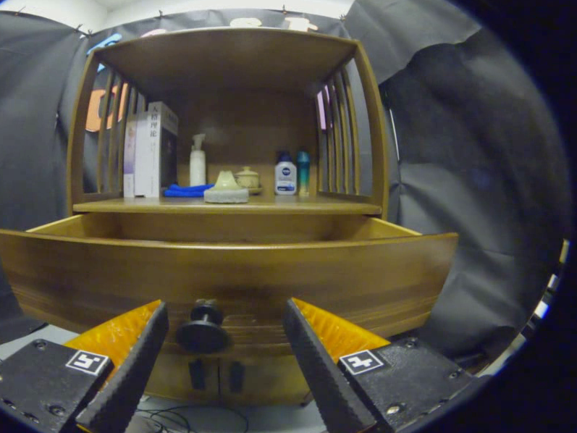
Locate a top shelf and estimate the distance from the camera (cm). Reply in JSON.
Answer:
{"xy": [230, 50], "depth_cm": 36.8}

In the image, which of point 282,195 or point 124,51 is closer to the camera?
point 124,51

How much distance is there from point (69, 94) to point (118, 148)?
0.917 m

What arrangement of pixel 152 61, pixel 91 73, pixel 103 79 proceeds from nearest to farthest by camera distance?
pixel 91 73
pixel 152 61
pixel 103 79

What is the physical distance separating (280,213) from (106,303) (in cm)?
25.7

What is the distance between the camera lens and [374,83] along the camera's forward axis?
0.341 metres

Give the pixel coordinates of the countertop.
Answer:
(339, 204)

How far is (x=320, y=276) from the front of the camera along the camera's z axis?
16.9cm

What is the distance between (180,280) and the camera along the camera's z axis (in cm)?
14.5

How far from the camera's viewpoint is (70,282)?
4.87 inches

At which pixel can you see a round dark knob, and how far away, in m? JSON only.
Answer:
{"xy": [203, 329], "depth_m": 0.122}

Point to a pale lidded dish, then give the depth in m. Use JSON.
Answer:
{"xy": [249, 180], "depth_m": 0.584}

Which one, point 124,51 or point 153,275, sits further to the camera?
point 124,51

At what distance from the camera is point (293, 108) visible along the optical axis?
0.655 m

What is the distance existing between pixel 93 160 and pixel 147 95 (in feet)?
1.971

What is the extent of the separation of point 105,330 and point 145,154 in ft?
1.643

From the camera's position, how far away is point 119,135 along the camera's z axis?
429mm

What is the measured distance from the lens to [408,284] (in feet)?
0.643

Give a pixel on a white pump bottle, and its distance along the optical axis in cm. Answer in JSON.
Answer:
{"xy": [198, 159], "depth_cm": 57.8}

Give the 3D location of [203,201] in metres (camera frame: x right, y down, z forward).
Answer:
(-0.141, -0.029, 0.373)

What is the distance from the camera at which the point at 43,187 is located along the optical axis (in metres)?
0.646

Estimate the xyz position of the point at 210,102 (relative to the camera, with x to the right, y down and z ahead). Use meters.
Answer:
(-0.217, -0.402, 0.602)

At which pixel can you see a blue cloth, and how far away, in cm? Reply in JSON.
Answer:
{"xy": [187, 191], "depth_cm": 49.2}
